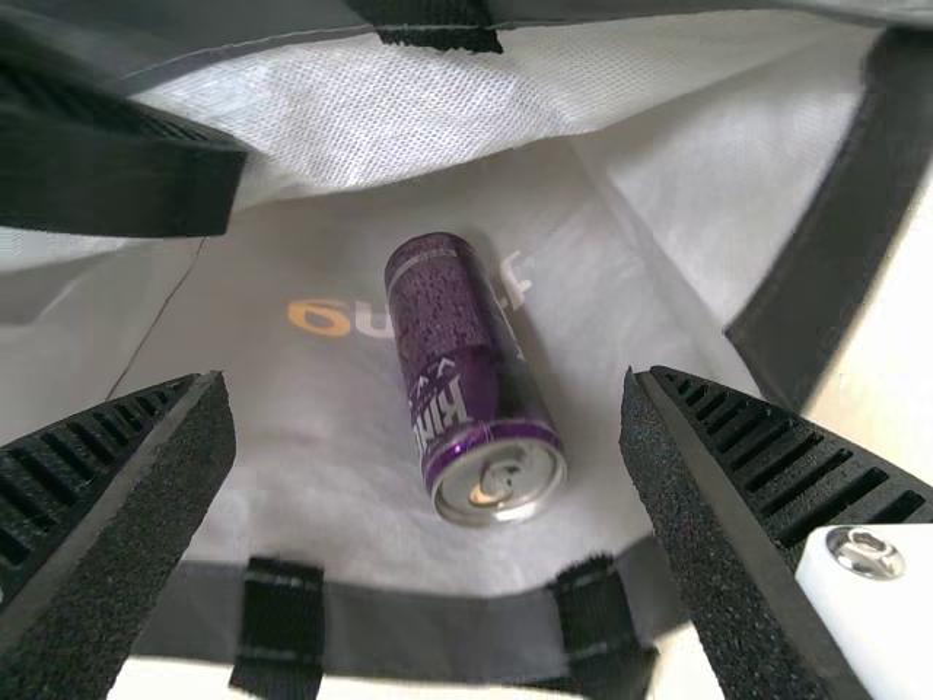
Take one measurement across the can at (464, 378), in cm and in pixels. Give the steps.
Actual size ≈ 5.2 cm
Edge pixels: (405, 391), (526, 365)
Apparent size = √((526 - 405)² + (391 - 365)²) = 124 px
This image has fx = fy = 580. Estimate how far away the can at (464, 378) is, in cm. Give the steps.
Distance = focal length · actual size / apparent size = 580 · 5.2 / 124 = 24.3 cm
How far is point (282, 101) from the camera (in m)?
0.13
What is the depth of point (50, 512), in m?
0.07
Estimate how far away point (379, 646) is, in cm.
18.8
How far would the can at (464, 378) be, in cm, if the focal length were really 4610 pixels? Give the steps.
Distance = focal length · actual size / apparent size = 4610 · 5.2 / 124 = 193.3 cm
